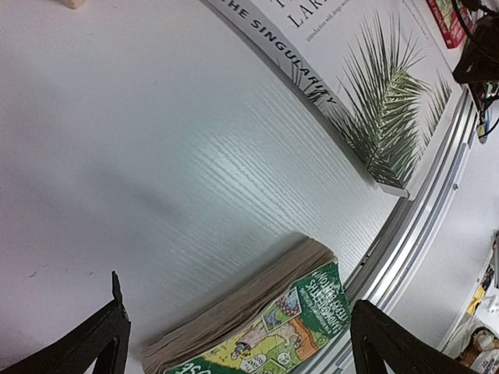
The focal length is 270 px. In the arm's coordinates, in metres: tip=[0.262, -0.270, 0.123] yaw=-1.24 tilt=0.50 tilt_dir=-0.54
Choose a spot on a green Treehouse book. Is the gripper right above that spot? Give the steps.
Green Treehouse book: pixel (273, 331)
Spot straight below the gripper: (184, 232)
Offset right in the image ≈ 0.069 m
Offset up in the image ≈ -0.099 m
Image right, in the arm's axes = (cos(yaw), sin(yaw)) = (cos(-1.24), sin(-1.24)) = (0.325, -0.946)
Image up, in the arm's axes = (-sin(yaw), cos(yaw)) = (0.946, 0.325)
Move = offset right * image right + offset up * image up = 0.069 * (0.325, -0.946) + (-0.099) * (0.946, 0.325) = (-0.071, -0.097) m
Target = tip + move = (0.262, -0.270) + (-0.071, -0.097) = (0.191, -0.367) m
Length of the move = sqrt((-0.071)^2 + (-0.097)^2) = 0.120 m
Lined up (within 0.02 m)? 0.120 >= 0.02, so no
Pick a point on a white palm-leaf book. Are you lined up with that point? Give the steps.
White palm-leaf book: pixel (366, 86)
Spot straight below the gripper: (184, 232)
Offset right in the image ≈ 0.143 m
Offset up in the image ≈ 0.120 m
Image right, in the arm's axes = (cos(yaw), sin(yaw)) = (cos(-1.24), sin(-1.24)) = (0.325, -0.946)
Image up, in the arm's axes = (-sin(yaw), cos(yaw)) = (0.946, 0.325)
Move = offset right * image right + offset up * image up = 0.143 * (0.325, -0.946) + 0.120 * (0.946, 0.325) = (0.160, -0.096) m
Target = tip + move = (0.262, -0.270) + (0.160, -0.096) = (0.422, -0.366) m
Length of the move = sqrt(0.160^2 + (-0.096)^2) = 0.187 m
Lined up (within 0.02 m)? 0.187 >= 0.02, so no
